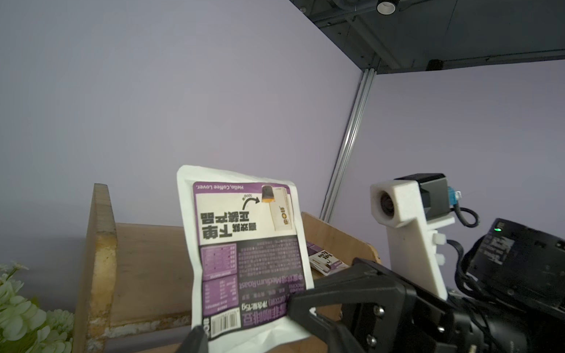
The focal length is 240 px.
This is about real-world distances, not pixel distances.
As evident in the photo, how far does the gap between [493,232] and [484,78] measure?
62.1 centimetres

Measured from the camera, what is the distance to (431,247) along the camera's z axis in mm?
179

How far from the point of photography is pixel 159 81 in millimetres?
471

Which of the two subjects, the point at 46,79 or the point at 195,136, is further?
the point at 195,136

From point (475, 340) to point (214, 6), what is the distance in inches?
24.22

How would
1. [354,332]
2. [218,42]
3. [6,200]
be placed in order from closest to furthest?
1. [354,332]
2. [6,200]
3. [218,42]

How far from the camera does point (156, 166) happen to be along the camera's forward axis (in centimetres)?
49.6

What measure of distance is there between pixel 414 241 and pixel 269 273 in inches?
4.35

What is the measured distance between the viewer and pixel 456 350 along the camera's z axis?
0.156m

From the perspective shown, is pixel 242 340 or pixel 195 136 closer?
pixel 242 340

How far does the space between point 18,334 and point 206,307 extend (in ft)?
0.954

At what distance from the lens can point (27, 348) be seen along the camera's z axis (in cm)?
25.4

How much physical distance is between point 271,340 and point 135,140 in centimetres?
44.4

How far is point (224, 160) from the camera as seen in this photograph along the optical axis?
1.958 feet

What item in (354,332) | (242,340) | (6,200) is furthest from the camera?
(6,200)

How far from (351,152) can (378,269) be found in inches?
28.32

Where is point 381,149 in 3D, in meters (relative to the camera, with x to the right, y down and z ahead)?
(0.314, -0.078, 0.820)

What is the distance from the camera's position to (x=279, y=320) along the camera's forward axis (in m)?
0.165

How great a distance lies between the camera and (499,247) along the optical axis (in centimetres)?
21.0

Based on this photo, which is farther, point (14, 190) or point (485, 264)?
point (14, 190)

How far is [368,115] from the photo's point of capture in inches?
34.03

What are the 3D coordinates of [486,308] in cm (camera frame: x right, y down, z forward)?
(16.0, 9.8, 19.9)

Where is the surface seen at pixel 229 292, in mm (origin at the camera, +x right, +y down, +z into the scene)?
(-34, 70, 152)
